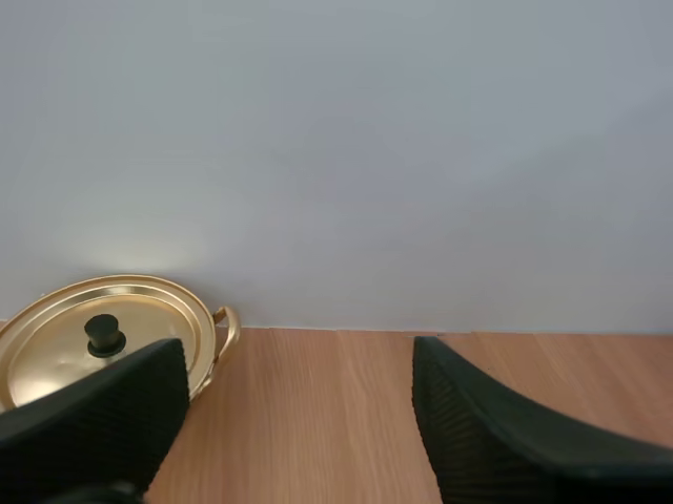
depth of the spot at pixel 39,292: 40.0cm
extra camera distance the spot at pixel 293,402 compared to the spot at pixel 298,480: 5.6cm
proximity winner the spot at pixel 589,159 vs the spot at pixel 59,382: The spot at pixel 59,382
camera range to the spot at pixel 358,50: 28.9cm
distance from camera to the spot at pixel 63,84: 27.9cm
